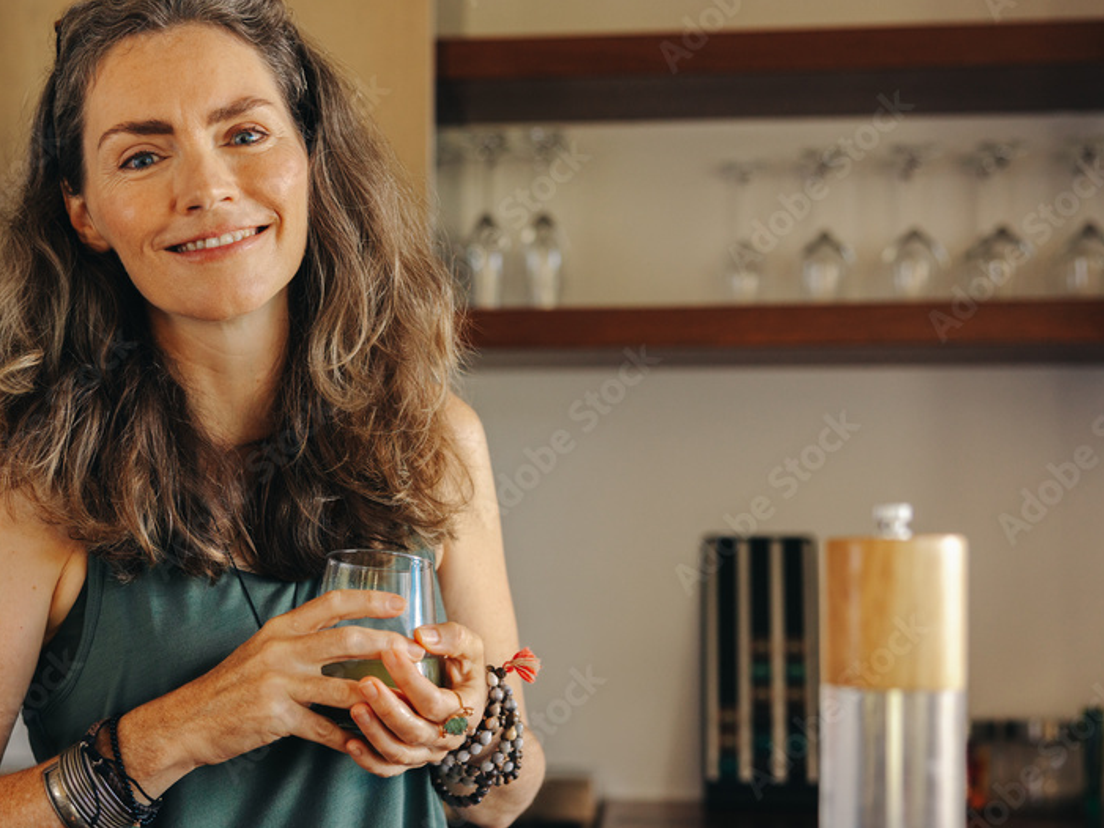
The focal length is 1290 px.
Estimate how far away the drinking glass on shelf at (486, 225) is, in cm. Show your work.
Endpoints: (492, 131), (480, 308)
Physical size ≈ 33.2 cm
Size in pixels = √((492 − 480)² + (308 − 131)²) = 177 px
Depth = focal length × physical size ÷ size in pixels = 1290 × 33.2 ÷ 177 = 242.0 cm
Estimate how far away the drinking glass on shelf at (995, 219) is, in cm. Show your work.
Endpoints: (996, 140), (992, 294)
Physical size ≈ 28.8 cm
Size in pixels = √((996 − 992)² + (294 − 140)²) = 154 px
Depth = focal length × physical size ÷ size in pixels = 1290 × 28.8 ÷ 154 = 241.2 cm
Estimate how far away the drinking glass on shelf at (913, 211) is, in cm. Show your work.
Endpoints: (915, 144), (915, 297)
Physical size ≈ 29.1 cm
Size in pixels = 297 − 144 = 153 px
Depth = focal length × physical size ÷ size in pixels = 1290 × 29.1 ÷ 153 = 245.4 cm
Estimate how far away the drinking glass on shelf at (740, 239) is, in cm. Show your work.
Endpoints: (737, 160), (747, 302)
Physical size ≈ 27.8 cm
Size in pixels = √((747 − 737)² + (302 − 160)²) = 142 px
Depth = focal length × physical size ÷ size in pixels = 1290 × 27.8 ÷ 142 = 252.5 cm
